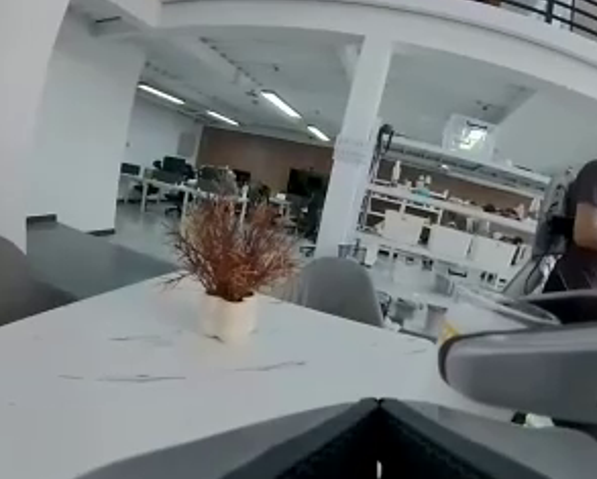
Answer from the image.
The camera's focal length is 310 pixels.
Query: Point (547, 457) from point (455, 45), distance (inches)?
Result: around 107.2 inches
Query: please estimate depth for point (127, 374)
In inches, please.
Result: around 16.0 inches
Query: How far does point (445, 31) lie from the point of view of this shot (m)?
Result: around 1.954 meters
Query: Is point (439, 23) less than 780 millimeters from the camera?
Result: no
